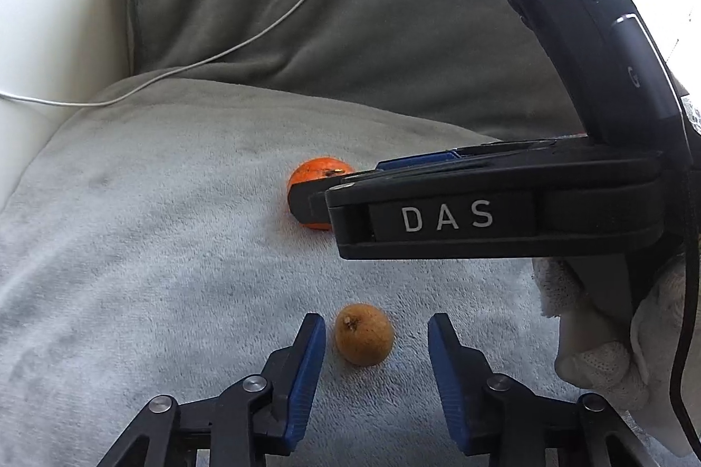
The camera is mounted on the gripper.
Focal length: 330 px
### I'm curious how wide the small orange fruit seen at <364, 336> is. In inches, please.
around 1.0 inches

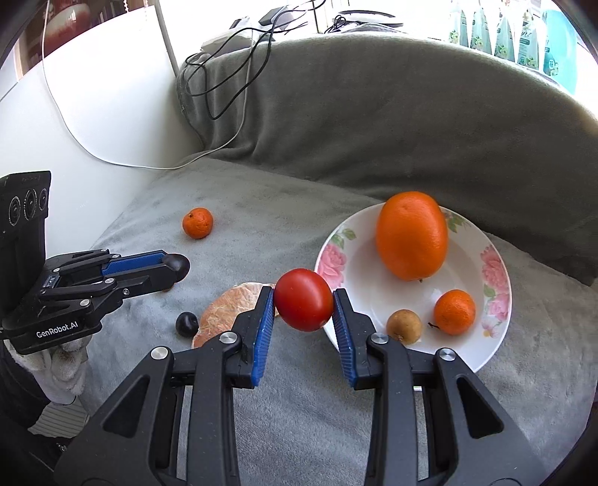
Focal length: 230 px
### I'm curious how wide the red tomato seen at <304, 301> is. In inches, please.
around 1.1 inches

